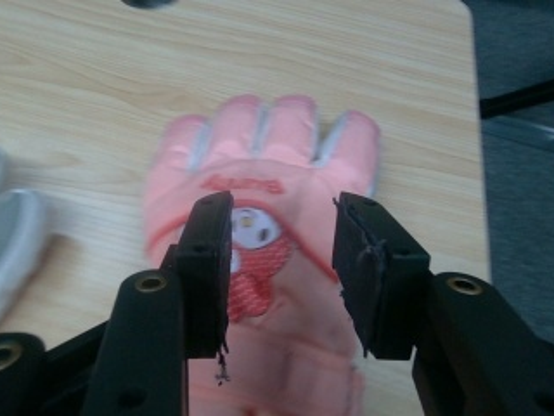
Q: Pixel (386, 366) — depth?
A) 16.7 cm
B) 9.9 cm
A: A
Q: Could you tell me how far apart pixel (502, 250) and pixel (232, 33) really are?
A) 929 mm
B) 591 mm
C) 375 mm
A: A
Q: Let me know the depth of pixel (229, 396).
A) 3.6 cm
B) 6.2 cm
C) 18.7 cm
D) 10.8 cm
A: D
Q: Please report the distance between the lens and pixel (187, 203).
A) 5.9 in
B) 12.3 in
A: A
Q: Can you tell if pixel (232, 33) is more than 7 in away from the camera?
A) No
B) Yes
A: B
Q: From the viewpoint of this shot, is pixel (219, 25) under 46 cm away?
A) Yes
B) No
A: A
